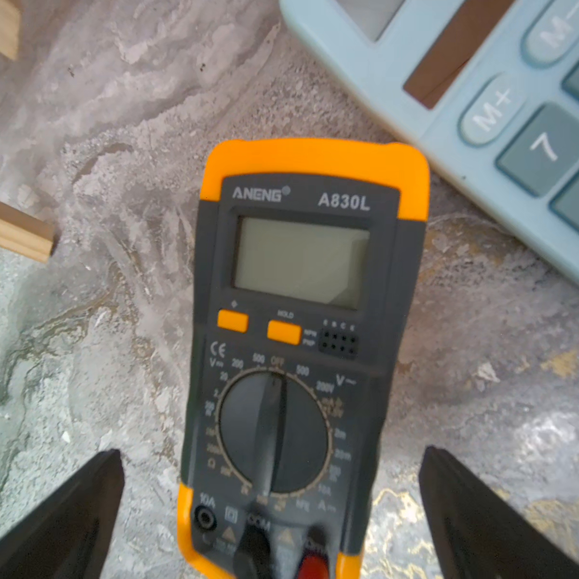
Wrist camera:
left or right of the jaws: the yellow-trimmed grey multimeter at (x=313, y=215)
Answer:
Right.
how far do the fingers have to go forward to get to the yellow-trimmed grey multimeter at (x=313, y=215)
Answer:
1.3 inches.
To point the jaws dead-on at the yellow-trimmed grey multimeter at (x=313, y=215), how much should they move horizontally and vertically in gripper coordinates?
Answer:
0.4 inches right; 2.4 inches up.
